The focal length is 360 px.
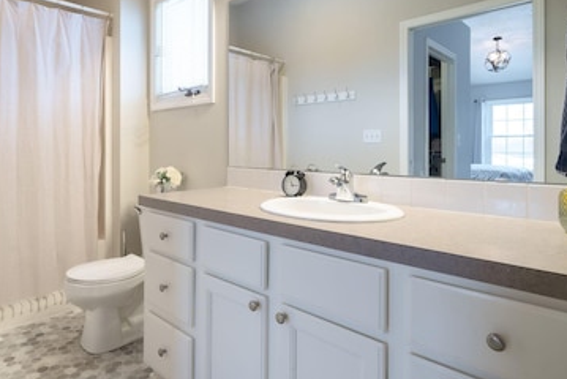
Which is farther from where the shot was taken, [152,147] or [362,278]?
[152,147]

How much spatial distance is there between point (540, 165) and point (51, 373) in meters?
2.16

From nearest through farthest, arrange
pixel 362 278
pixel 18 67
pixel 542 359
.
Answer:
1. pixel 542 359
2. pixel 362 278
3. pixel 18 67

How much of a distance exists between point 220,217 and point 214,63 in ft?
3.59

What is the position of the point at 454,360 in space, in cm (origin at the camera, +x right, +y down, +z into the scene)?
(33, 34, 83)

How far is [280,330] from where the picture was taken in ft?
3.66

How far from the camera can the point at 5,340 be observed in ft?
6.21

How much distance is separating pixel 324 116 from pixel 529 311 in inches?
41.4

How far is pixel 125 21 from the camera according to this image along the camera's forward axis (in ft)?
7.22

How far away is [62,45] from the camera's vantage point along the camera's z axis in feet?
6.70

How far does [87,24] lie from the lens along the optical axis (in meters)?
2.14

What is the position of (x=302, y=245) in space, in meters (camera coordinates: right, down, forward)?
(0.04, 0.15, 1.04)

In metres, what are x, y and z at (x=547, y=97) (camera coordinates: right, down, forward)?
(0.74, -0.28, 1.14)

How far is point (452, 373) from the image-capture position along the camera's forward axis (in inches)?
32.8

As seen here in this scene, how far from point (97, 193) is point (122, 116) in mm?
555

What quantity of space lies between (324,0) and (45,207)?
6.43 feet

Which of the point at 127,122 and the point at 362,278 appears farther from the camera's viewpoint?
the point at 127,122

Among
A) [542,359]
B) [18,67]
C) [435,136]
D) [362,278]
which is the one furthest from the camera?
[18,67]

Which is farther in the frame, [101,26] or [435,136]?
[101,26]

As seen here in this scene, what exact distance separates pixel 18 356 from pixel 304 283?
67.9 inches

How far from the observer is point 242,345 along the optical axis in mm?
1216

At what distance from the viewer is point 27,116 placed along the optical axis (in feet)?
6.38

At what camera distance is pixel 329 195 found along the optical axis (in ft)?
5.18
